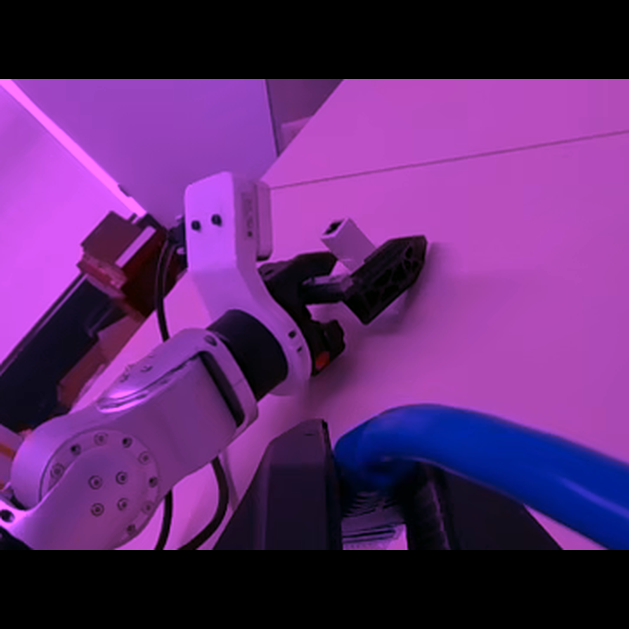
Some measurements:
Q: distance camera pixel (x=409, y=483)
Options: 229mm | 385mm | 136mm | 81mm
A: 81mm
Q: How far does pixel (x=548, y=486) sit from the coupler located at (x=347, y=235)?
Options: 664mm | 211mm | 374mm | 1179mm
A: 374mm
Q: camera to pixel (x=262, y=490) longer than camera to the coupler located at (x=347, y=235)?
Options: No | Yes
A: No
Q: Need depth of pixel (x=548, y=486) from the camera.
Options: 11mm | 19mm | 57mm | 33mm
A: 57mm
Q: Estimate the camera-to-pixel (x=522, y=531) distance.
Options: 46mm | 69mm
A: 69mm
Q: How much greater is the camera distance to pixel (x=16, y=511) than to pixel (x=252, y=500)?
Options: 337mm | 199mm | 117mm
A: 199mm
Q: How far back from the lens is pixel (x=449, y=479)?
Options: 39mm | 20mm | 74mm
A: 74mm
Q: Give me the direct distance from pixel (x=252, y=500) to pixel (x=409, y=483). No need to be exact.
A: 20mm
